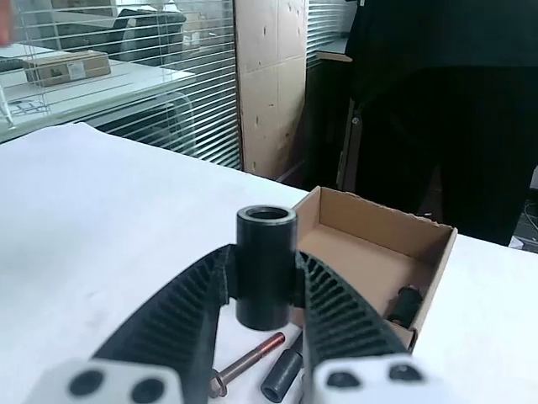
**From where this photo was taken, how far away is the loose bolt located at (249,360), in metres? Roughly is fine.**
Depth: 0.29 metres.

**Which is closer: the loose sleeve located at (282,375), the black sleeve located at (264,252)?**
The nearer one is the black sleeve.

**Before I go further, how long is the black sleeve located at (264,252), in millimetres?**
It's 43 millimetres long.

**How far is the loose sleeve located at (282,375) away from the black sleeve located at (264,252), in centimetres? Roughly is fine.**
I'd say 19 centimetres.

